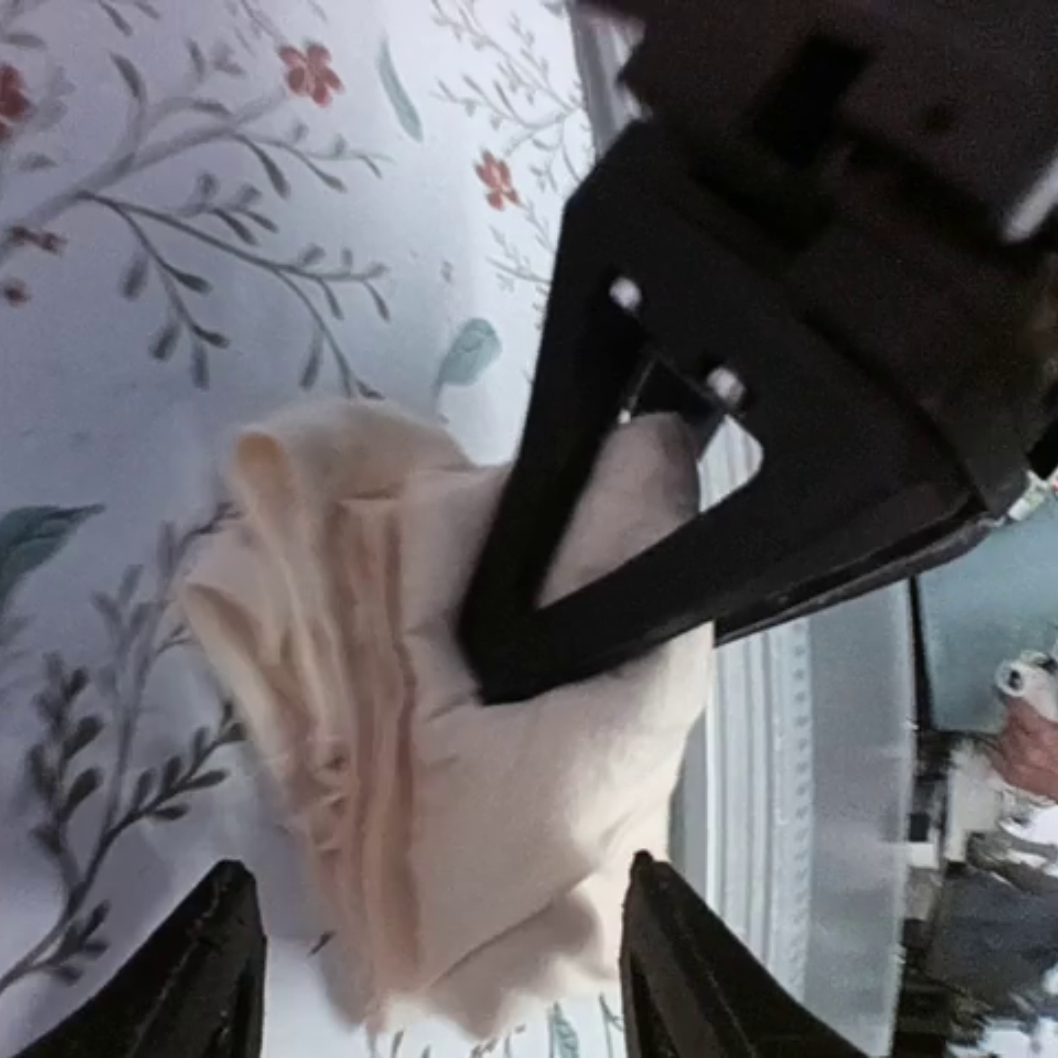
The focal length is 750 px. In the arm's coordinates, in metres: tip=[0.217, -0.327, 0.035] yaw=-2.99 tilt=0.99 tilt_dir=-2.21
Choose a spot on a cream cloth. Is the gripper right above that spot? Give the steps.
Cream cloth: at (470, 832)
Spot straight below the gripper: (297, 853)
Error right in the picture: about 0.010 m
Error up in the picture: about 0.007 m
Picture right, in the arm's axes = (cos(yaw), sin(yaw)) = (cos(-2.99), sin(-2.99)) = (-0.989, -0.151)
Picture up, in the arm's axes = (-sin(yaw), cos(yaw)) = (0.151, -0.989)
Move = error right * picture right + error up * picture up = 0.010 * (-0.989, -0.151) + 0.007 * (0.151, -0.989) = (-0.009, -0.008) m
New position = tip + move = (0.217, -0.327) + (-0.009, -0.008) = (0.208, -0.335) m
Distance to move = sqrt((-0.009)^2 + (-0.008)^2) = 0.012 m
Lined up (within 0.02 m)? 0.012 < 0.02, so yes
